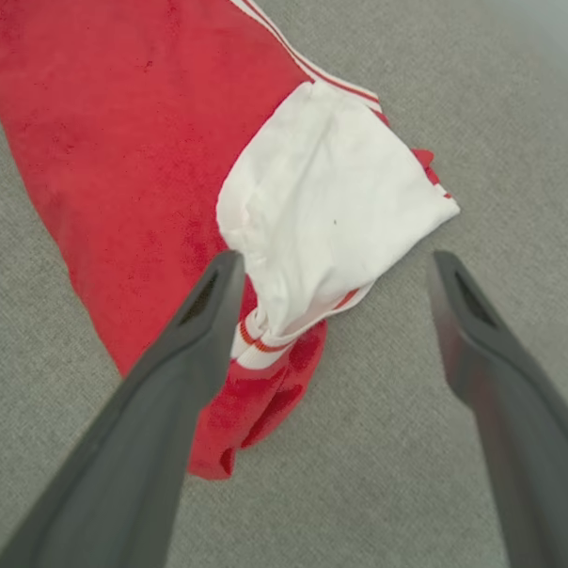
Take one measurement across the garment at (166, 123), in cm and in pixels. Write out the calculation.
Physical size: about 15.8 cm
Endpoints: (39, 213), (286, 40)
Size in pixels = sqrt((286 - 39)^2 + (213 - 40)^2) = 302 px
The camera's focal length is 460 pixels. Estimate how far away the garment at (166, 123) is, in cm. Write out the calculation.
Distance = focal length * physical size / size in pixels = 460 * 15.8 / 302 = 24.1 cm
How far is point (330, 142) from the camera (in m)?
0.24
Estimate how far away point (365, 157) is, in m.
0.25
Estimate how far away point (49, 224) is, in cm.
21.2
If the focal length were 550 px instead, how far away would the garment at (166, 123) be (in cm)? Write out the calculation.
Distance = focal length * physical size / size in pixels = 550 * 15.8 / 302 = 28.8 cm
